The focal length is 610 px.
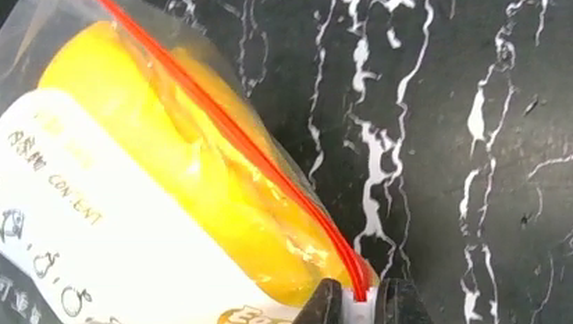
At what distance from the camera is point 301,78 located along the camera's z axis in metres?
0.357

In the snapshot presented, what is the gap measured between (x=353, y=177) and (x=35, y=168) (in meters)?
0.176

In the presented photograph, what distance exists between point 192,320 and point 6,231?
0.069 m

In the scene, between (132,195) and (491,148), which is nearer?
(132,195)

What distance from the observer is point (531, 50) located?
30.3cm

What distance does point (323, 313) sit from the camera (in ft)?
0.387

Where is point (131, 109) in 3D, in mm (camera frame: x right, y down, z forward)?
(-47, -16, 202)

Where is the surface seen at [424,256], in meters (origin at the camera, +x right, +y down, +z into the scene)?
(0.075, 0.051, 0.319)

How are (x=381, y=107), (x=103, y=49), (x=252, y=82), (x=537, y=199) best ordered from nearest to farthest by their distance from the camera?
(x=103, y=49) < (x=537, y=199) < (x=381, y=107) < (x=252, y=82)

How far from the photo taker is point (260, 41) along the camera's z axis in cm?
36.9

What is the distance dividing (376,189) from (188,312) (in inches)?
6.94

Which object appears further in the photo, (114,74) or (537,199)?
(537,199)

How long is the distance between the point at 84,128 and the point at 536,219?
0.704ft

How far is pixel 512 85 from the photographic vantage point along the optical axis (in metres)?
0.306

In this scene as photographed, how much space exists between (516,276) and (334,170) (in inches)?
4.59

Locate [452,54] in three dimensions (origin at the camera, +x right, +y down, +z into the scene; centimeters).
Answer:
(9.0, -5.8, 32.1)

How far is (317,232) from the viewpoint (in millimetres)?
165

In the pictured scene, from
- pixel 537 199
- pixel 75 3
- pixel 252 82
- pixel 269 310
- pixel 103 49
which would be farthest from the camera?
pixel 252 82

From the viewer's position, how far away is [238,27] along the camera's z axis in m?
0.376

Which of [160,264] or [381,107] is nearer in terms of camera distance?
[160,264]

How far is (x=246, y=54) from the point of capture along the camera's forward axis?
372 millimetres

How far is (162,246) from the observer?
0.185m

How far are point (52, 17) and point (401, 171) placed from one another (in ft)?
0.584
